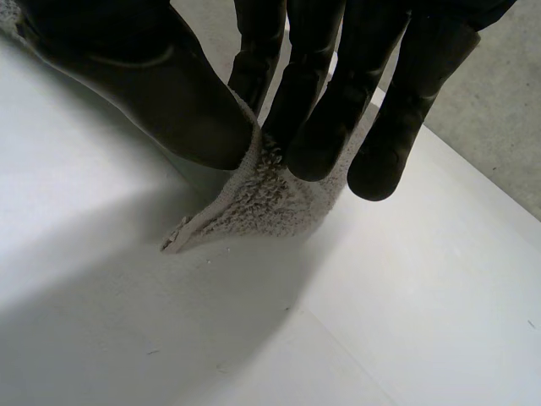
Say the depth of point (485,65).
That's 527 mm.
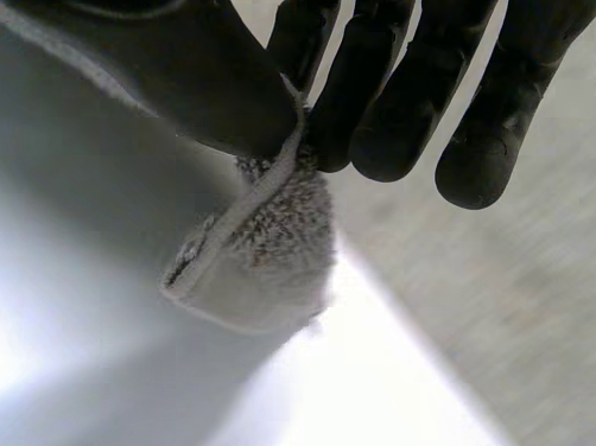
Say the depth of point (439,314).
That's 588 mm.
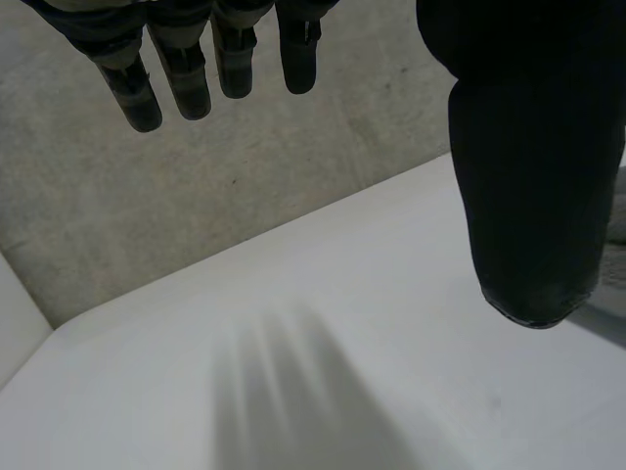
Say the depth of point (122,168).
That's 589 mm.
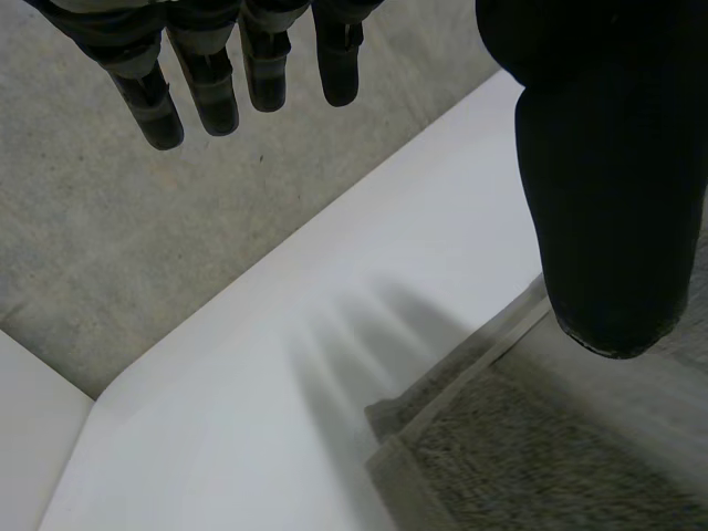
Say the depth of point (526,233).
That's 263 mm.
